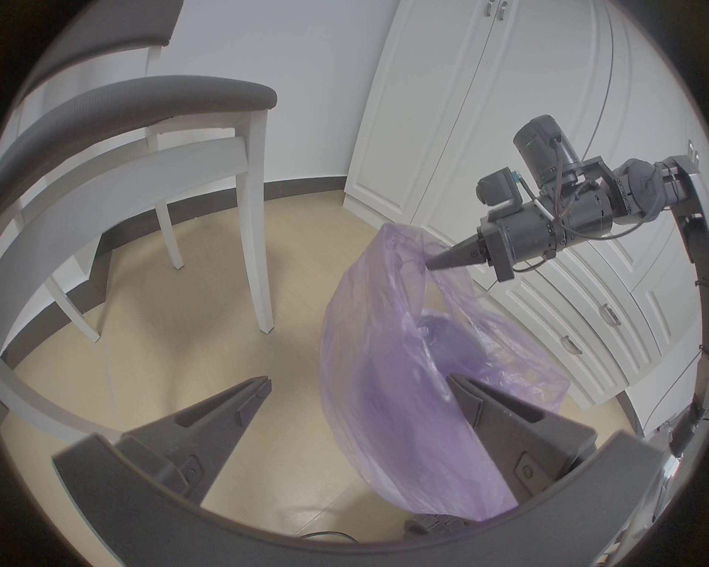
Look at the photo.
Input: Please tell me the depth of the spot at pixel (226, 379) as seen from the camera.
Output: Maybe 31.8cm.
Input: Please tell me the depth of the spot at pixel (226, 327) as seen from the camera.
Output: Maybe 39.2cm.
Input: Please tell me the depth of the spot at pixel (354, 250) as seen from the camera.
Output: Maybe 72.8cm.
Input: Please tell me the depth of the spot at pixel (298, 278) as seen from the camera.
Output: Maybe 55.9cm.
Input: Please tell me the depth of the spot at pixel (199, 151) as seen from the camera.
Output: Maybe 10.5cm.
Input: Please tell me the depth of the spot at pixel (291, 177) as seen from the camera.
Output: Maybe 85.7cm.
